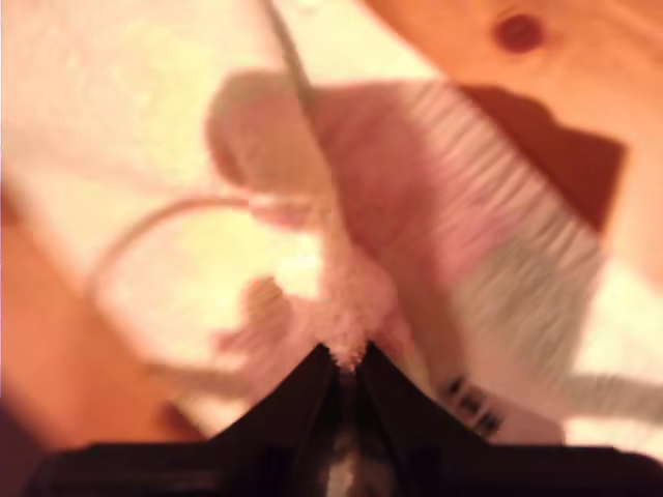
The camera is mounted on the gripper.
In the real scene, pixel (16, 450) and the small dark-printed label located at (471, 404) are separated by 20.5 cm, point to point.
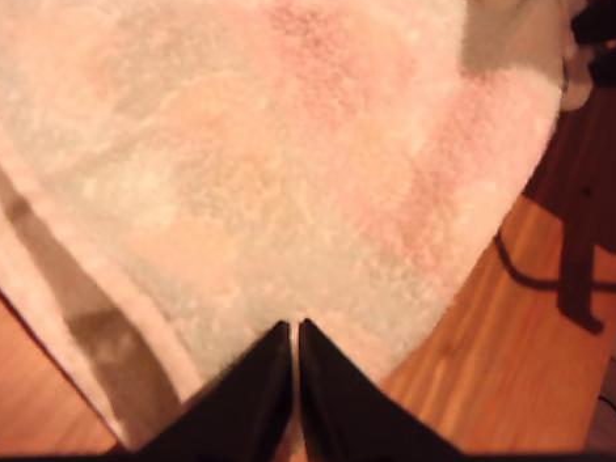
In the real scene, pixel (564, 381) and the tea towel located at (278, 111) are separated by 13.1 cm, point to point.
